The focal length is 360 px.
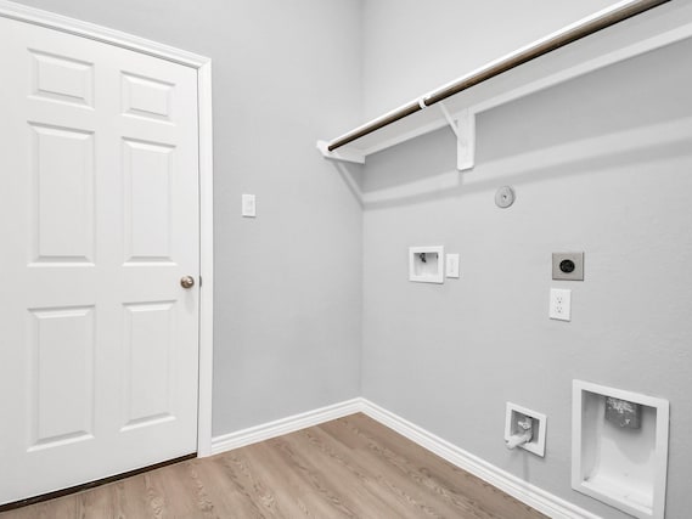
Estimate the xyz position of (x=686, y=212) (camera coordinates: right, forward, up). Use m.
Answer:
(1.00, 1.09, 0.14)

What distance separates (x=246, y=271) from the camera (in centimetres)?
189

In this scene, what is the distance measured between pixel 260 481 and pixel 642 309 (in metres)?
1.60

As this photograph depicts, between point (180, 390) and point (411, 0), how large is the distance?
91.6 inches

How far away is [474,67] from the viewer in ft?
5.41

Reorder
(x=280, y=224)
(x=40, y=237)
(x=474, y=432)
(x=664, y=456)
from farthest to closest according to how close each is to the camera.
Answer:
(x=280, y=224)
(x=474, y=432)
(x=40, y=237)
(x=664, y=456)

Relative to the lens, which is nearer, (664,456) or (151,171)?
(664,456)

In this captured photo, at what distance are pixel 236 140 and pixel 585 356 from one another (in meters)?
1.79

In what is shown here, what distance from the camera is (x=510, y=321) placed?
4.97 ft

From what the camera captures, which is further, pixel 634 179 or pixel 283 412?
pixel 283 412

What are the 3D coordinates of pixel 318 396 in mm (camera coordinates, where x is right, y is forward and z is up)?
(-169, 2145, -817)

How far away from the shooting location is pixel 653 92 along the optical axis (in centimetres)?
114

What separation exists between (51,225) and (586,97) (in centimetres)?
207

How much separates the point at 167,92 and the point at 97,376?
4.24ft

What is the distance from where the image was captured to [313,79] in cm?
210

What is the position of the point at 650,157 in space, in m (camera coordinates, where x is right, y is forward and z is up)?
(0.95, 1.15, 0.32)

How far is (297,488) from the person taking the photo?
1534mm

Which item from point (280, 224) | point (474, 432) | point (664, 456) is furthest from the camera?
point (280, 224)

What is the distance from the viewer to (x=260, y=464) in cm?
170

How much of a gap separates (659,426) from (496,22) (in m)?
1.61

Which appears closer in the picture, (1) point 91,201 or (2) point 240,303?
(1) point 91,201

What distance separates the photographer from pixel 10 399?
1.36 metres

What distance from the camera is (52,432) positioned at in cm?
143
